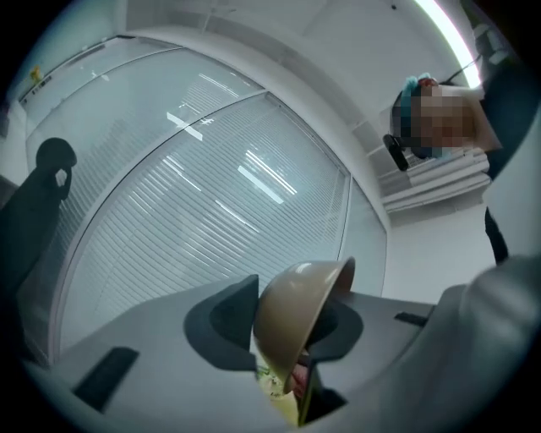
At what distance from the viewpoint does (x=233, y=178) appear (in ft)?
1.706

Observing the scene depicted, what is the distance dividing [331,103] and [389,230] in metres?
2.087

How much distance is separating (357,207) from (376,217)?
564mm

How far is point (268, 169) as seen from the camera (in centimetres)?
62.7

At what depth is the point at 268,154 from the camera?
2.143ft

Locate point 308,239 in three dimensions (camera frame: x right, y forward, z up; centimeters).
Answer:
(20.1, 65.7, -13.0)

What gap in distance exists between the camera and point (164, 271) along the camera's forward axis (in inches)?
12.70

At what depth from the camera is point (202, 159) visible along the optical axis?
0.464 metres

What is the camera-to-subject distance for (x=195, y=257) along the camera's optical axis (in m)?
0.385

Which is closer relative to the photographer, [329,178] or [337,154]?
[329,178]

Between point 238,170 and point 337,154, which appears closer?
point 238,170

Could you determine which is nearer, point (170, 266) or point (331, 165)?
point (170, 266)

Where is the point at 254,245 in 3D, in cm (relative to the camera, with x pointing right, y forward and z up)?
(-6.6, 50.2, -12.2)

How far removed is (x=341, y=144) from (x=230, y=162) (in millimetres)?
1329

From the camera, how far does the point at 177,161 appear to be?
0.410m

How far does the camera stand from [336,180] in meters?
0.975

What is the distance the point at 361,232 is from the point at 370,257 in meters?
0.298

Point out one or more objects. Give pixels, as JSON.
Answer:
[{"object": "bowl", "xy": [296, 313]}]
